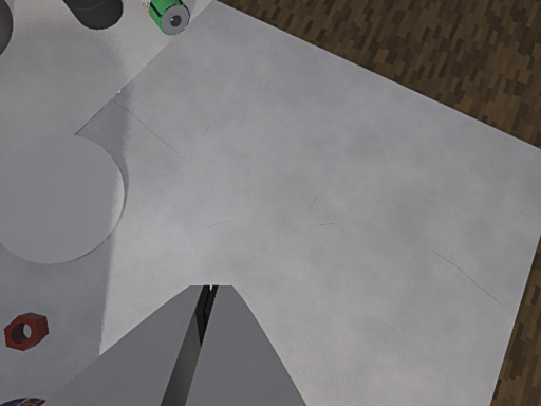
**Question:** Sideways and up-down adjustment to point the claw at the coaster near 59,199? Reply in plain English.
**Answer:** In the plane perpendicular to the gripper's axis, the tool must move to align with the coaster near 59,199 by 12.5 centimeters to the left and 0.4 centimeters up.

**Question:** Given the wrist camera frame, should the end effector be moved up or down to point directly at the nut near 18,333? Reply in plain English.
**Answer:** In this camera frame, the fingers aim at the nut near 18,333 once they move down.

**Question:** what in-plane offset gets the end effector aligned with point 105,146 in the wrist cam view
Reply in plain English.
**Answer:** Getting the TCP in line with point 105,146 takes 10.0 centimeters to the left and 3.6 centimeters up.

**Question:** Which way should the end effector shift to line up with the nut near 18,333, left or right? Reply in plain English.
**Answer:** The nut near 18,333 lies to the gripper's left.

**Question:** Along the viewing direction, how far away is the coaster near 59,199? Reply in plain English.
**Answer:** The coaster near 59,199 appears at a camera distance of 20.0 centimeters.

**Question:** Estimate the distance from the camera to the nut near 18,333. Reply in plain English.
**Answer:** The estimated depth of the nut near 18,333 from the camera is 18.6 centimeters.

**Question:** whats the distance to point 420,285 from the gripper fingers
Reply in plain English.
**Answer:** The gap from the gripper tips to point 420,285 is around 16.4 centimeters.

